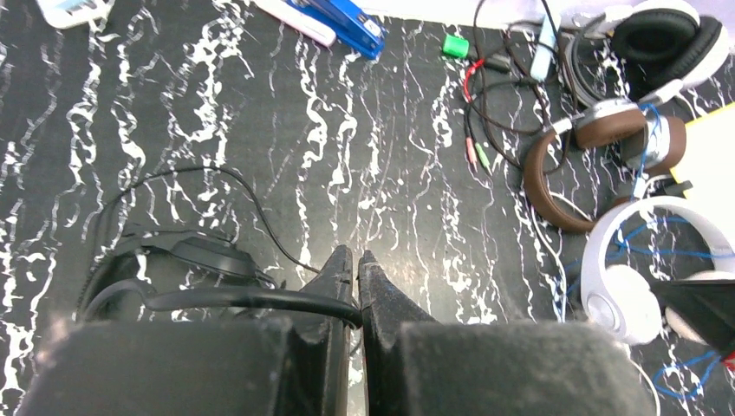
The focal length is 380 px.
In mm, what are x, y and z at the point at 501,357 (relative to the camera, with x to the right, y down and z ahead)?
(12, 12, 32)

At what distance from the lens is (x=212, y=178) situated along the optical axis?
1.466 ft

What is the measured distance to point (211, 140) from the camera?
458mm

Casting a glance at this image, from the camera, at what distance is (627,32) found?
0.55m

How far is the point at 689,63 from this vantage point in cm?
50.6

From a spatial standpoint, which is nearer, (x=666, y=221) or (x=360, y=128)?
(x=360, y=128)

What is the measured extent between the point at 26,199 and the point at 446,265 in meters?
0.49

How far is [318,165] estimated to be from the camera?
1.543 ft

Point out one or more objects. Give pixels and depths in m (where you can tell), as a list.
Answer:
- thin blue cord (672, 253)
- black headphones (182, 255): 0.359 m
- table (287, 130): 0.476 m

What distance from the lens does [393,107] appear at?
1.662 ft

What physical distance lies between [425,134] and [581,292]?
281 millimetres

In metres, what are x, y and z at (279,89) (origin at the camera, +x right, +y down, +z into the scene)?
(-0.106, -0.159, 0.489)

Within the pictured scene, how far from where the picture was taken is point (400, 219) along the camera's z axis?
46.9 cm

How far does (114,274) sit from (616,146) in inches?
26.68

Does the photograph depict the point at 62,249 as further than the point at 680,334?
No

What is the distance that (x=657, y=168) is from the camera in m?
0.49

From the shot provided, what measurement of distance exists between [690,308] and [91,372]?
17.19 inches

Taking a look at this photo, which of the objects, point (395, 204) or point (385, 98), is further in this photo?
point (385, 98)
